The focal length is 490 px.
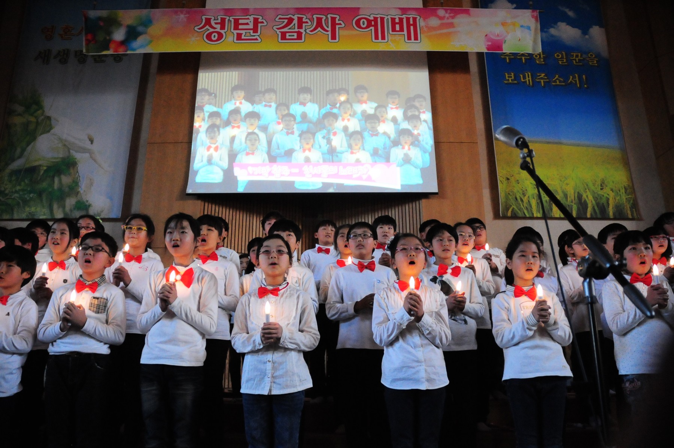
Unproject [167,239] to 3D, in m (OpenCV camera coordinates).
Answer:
(-1.10, 0.10, 3.18)

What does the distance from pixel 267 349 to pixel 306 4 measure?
5608 millimetres

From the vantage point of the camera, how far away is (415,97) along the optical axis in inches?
259

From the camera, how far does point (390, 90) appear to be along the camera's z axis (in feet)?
21.6

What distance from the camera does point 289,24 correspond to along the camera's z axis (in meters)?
6.44

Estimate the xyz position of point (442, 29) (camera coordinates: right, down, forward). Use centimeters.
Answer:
(137, -252, 638)

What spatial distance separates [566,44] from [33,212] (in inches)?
299

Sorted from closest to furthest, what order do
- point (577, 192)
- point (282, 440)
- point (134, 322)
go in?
point (282, 440)
point (134, 322)
point (577, 192)

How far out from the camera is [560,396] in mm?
2666

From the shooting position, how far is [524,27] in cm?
640

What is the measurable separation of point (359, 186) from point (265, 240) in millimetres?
3147

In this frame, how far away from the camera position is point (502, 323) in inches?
114

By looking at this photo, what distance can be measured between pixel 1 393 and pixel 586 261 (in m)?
3.14

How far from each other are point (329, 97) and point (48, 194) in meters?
3.89

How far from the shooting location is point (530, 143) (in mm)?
6523

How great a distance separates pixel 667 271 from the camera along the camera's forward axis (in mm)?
3404

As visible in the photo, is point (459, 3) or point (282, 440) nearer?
point (282, 440)

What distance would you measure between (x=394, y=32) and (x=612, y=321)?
4656 millimetres

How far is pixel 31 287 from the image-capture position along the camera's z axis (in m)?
3.40

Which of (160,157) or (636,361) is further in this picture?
(160,157)

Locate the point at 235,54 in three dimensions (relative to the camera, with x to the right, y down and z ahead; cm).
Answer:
(-139, -232, 676)

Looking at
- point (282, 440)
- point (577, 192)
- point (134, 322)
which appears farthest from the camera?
point (577, 192)

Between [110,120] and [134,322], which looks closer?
[134,322]
